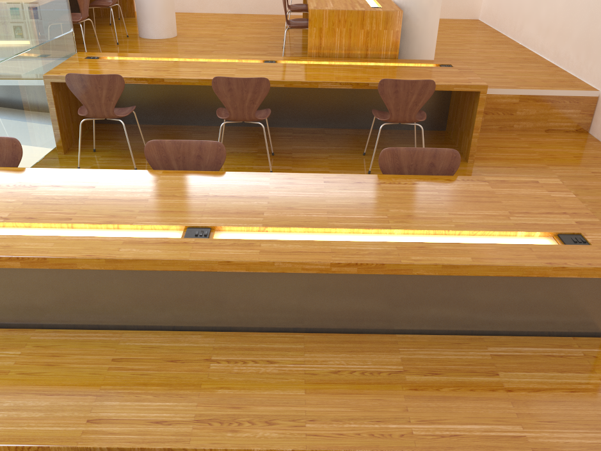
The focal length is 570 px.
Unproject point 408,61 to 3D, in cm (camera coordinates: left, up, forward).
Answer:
(-88, 134, 465)

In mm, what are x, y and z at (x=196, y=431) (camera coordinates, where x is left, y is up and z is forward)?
(313, -617, 1704)

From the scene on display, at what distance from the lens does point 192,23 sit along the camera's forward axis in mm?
7265

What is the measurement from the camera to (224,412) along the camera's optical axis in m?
1.77

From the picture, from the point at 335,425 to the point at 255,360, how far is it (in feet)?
1.25

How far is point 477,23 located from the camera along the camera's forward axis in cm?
779

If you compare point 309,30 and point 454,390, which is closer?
point 454,390

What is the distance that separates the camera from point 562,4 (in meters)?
5.61

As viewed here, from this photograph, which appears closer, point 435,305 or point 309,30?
point 435,305

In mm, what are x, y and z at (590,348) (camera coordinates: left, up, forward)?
(-1058, -447, 2079)

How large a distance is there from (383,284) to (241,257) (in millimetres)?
514

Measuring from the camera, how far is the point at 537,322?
83.4 inches

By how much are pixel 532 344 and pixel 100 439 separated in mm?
1511

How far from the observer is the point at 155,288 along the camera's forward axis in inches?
79.8

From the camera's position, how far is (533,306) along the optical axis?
208cm

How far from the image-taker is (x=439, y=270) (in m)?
1.99

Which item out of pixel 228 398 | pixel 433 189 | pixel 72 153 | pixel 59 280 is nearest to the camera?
pixel 228 398

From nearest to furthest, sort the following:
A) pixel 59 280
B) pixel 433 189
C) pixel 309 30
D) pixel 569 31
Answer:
pixel 59 280 → pixel 433 189 → pixel 309 30 → pixel 569 31

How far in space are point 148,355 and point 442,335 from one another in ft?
3.51

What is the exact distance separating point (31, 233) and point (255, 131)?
2.95m

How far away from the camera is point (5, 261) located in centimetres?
195

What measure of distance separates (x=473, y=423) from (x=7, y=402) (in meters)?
1.46

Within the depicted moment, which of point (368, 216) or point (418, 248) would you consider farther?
point (368, 216)
